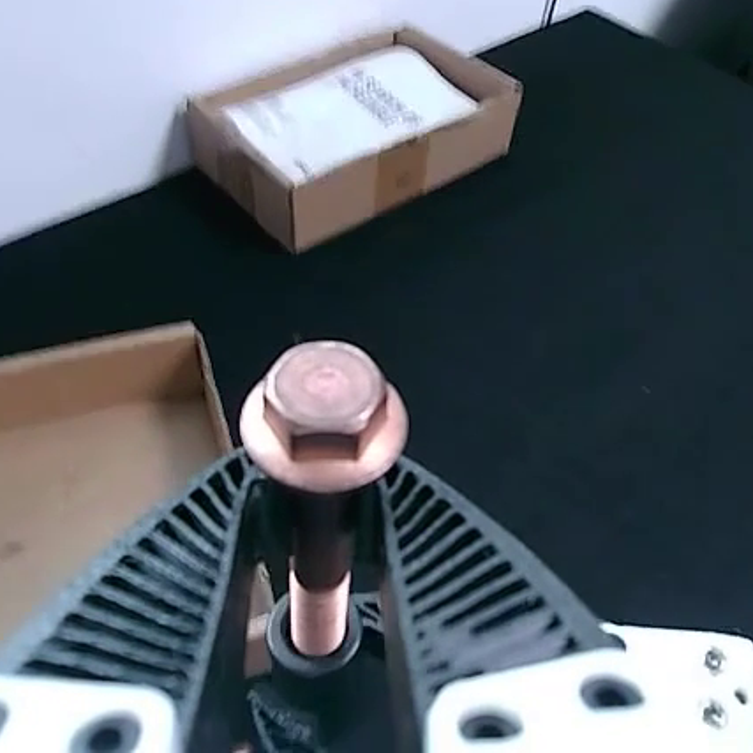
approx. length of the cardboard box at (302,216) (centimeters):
20.2
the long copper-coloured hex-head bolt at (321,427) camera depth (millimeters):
105
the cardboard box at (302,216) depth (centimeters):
44.5
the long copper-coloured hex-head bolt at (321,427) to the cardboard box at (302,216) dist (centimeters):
34.9
